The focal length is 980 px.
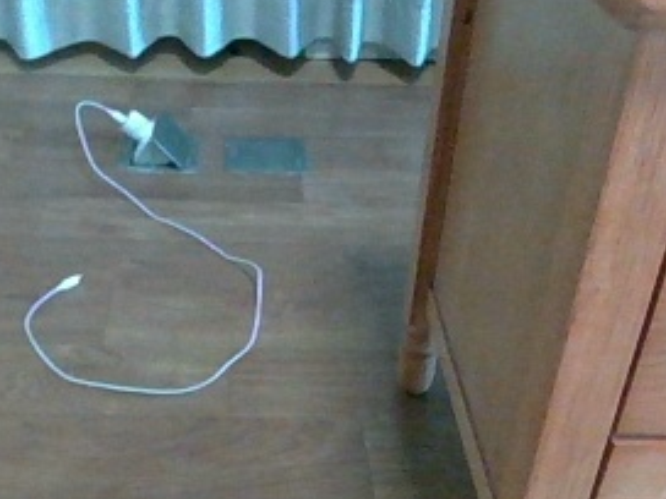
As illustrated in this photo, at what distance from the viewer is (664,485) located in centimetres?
54.3

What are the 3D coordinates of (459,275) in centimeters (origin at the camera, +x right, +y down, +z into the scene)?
(10.1, 2.2, 80.6)

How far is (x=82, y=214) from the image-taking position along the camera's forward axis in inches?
52.04

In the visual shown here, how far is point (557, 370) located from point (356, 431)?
18.31 inches

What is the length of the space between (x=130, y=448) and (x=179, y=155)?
68.8 centimetres

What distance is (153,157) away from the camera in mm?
1490

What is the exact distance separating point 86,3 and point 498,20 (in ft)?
4.21

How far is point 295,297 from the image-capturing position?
116.0cm

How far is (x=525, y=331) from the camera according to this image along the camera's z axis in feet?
1.90

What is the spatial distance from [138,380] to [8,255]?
0.32 metres

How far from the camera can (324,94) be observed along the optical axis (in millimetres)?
1790

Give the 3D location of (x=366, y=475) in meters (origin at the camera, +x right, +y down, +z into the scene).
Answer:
(0.029, 0.207, 0.885)

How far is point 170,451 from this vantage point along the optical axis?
35.44 inches

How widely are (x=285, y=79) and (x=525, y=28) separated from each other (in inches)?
50.68

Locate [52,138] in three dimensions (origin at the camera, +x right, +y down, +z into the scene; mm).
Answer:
(-450, -178, 1553)

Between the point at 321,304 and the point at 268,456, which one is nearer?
the point at 268,456

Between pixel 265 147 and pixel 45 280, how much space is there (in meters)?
0.50

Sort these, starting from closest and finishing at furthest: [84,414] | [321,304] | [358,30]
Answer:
[84,414], [321,304], [358,30]

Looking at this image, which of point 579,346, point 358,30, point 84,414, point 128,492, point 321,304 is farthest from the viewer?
point 358,30

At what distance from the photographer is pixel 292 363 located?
103.6cm

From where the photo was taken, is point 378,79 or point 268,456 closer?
point 268,456

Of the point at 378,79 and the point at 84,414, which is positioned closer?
the point at 84,414

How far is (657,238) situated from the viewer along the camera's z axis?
1.505 ft
